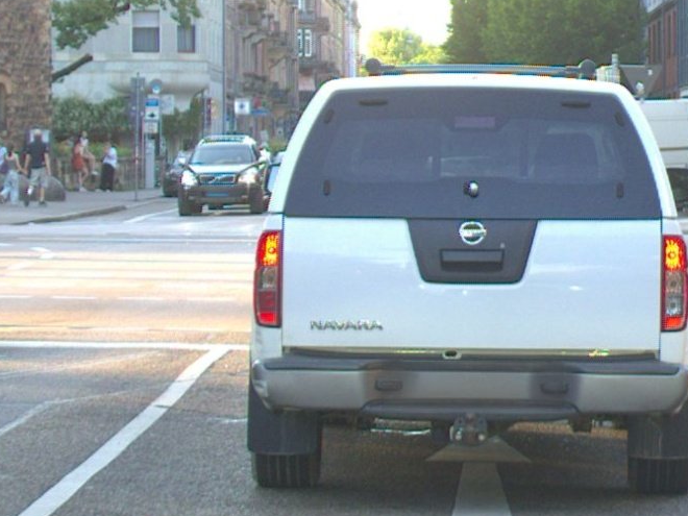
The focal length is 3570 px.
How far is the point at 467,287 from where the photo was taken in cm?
1404

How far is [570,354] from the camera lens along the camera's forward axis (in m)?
14.1

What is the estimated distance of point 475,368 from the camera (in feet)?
46.5

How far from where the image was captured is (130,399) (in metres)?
19.9

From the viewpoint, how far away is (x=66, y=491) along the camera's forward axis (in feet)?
49.1

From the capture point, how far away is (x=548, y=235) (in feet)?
46.0

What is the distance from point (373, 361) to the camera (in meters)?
14.2

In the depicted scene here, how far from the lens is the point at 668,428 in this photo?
14.6m

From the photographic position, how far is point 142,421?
18.4 meters
